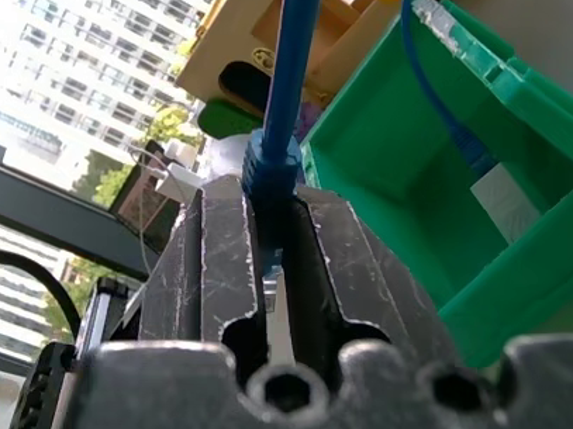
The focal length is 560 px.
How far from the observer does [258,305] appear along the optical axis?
65 millimetres

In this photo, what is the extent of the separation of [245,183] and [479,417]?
2.03 inches

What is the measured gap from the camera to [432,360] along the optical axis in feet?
0.214

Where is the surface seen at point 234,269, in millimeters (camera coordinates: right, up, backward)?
(-7, -7, -69)

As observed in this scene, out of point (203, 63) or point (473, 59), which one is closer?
point (473, 59)

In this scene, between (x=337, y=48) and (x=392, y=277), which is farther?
(x=337, y=48)

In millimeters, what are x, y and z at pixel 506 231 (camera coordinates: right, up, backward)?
(94, -7, -254)

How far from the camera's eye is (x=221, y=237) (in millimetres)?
75

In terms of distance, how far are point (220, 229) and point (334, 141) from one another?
274mm

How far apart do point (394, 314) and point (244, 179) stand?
0.035 m

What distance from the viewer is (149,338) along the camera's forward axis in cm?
6.4

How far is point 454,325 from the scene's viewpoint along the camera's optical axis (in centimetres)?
22.6

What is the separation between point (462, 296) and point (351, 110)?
14.7 cm

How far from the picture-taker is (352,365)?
0.181 feet

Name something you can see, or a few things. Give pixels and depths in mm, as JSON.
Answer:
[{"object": "small white block", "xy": [504, 194], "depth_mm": 255}]

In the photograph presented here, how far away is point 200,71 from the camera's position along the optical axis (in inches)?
19.17

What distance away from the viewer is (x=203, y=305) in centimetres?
6.4

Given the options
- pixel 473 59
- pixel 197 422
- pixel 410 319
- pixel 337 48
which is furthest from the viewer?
pixel 337 48
